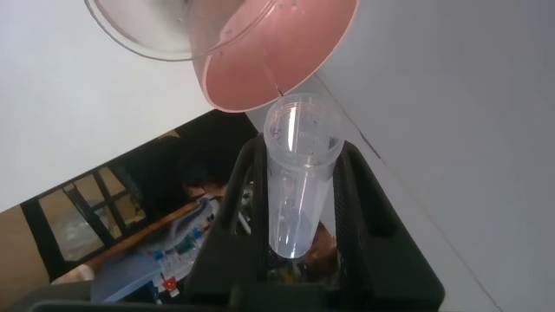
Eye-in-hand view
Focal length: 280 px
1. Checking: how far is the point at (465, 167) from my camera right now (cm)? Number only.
30.4
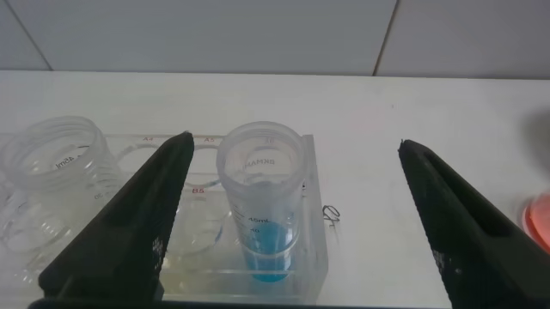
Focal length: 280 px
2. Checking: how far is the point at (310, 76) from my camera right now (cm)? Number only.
34.1
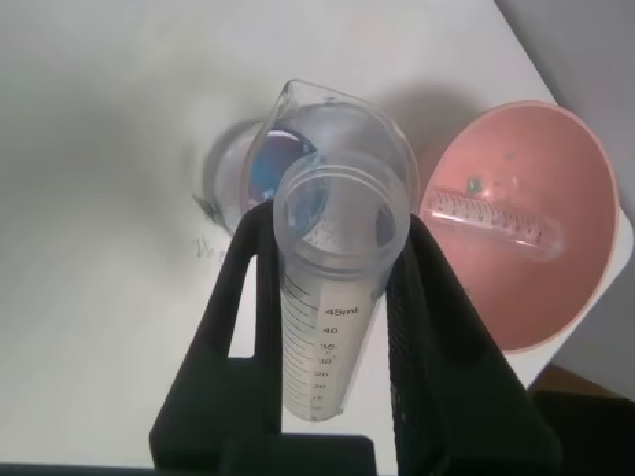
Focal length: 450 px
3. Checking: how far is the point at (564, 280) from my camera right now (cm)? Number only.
31.1
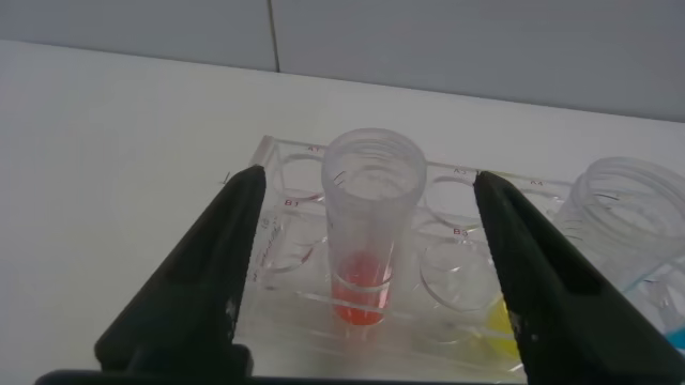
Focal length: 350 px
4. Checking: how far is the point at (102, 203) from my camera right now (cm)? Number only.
24.7
